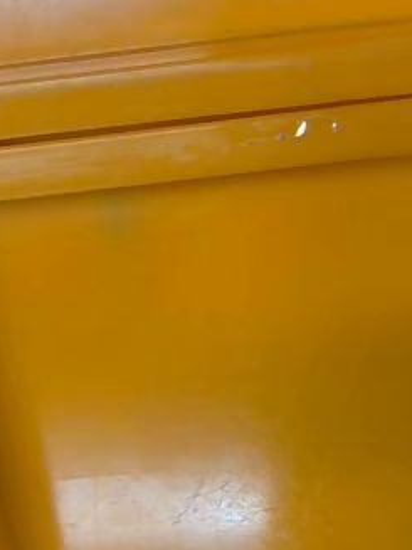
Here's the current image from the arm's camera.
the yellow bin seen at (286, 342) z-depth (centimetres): 27.1
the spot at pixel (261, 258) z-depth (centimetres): 26.0
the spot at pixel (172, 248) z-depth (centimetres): 26.0
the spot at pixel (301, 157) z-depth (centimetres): 18.4
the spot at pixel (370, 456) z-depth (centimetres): 28.7
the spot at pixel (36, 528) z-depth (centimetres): 30.7
